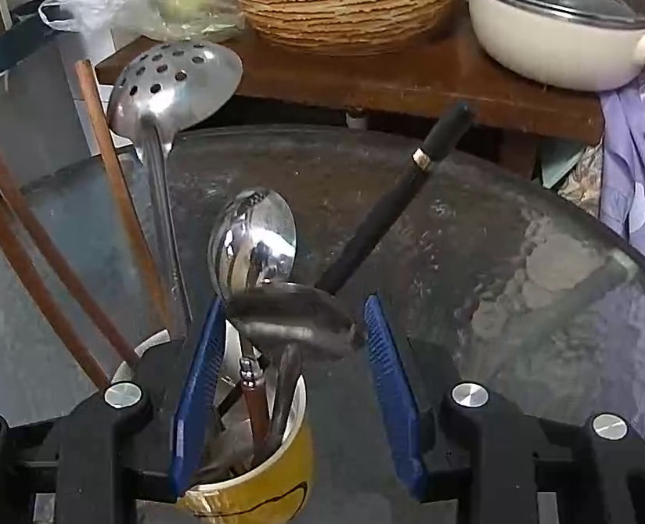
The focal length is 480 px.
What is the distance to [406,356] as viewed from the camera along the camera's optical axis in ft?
0.319

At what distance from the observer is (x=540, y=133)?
545mm

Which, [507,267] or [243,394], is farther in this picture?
[507,267]

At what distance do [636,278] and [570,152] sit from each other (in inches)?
10.95

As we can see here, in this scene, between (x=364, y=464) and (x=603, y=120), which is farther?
(x=603, y=120)

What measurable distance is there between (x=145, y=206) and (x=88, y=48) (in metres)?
0.544

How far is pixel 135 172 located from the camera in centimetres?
48.0

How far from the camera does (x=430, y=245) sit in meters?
0.388

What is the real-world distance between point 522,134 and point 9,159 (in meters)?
0.873

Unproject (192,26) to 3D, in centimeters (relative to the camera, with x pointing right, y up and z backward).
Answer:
(-20.7, 37.2, -68.3)

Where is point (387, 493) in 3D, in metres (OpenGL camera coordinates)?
(0.038, -0.136, -0.255)

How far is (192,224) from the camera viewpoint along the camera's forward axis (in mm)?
420

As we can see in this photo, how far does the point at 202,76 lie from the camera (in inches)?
7.38

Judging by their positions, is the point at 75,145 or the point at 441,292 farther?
the point at 75,145

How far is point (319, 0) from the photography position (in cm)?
55.0

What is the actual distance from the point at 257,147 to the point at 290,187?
0.081 metres

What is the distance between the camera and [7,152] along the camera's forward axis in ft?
2.436

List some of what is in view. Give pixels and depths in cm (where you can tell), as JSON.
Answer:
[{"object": "round glass table", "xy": [567, 301]}, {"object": "metal spoon", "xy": [293, 313], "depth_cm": 12.1}, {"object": "yellow mug", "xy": [250, 480], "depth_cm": 17.0}]
